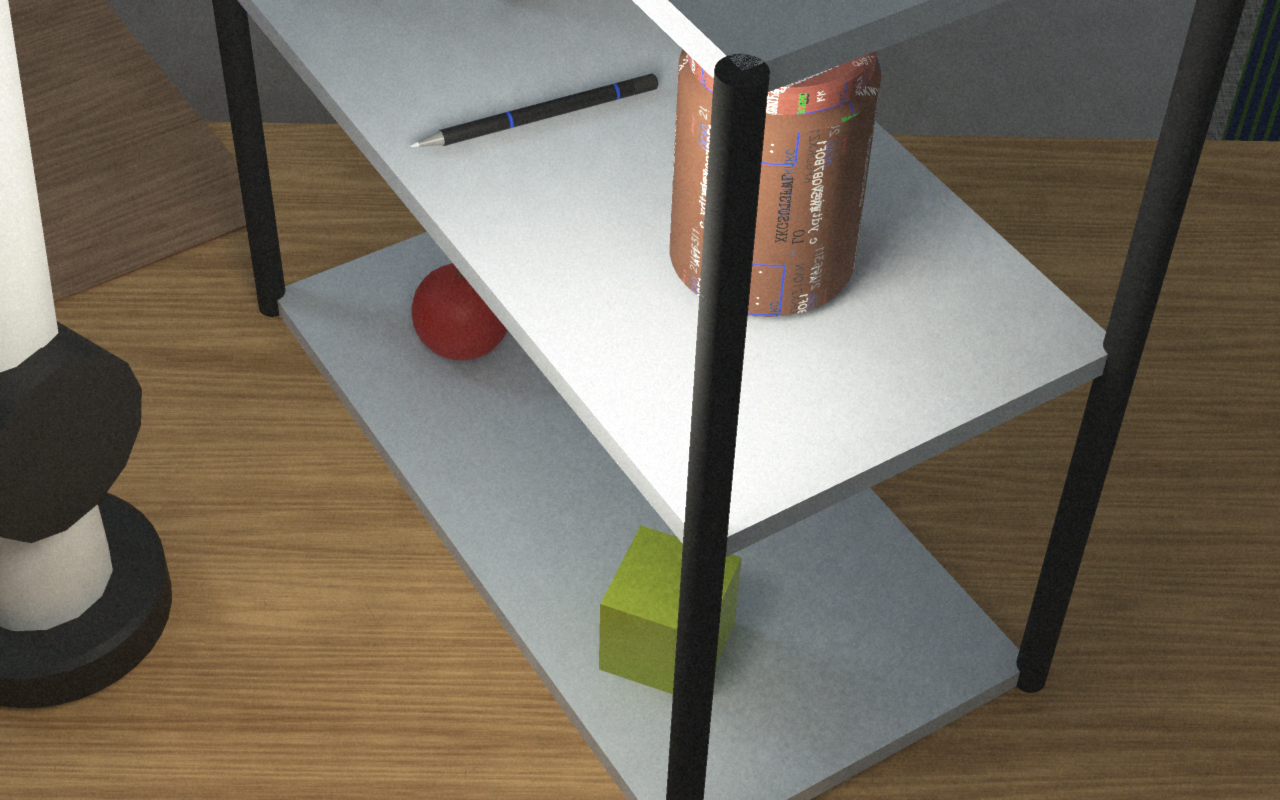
What depth does the camera see the pen located at x=540, y=111 at? Report lengths in millimeters.
1044 mm
Pick the farther one: the spot at pixel x=491, y=338 or the cube located at x=653, y=610.
The spot at pixel x=491, y=338
Depth of the spot at pixel x=813, y=558 from the viewer? Report lengths in millimeters.
1178 mm
From the camera, how far is the spot at pixel x=479, y=555? Report lengths in millimeters.
1173 mm
Find the depth of the spot at pixel x=758, y=694. Report lengths in millimeters.
1111 mm
Tell me if the spot at pixel x=567, y=579 is beyond 1500 mm from the camera. (yes/no)
No
Tell me the distance from the viewpoint to the spot at pixel x=595, y=340. Report lengths in millimeters.
941 mm
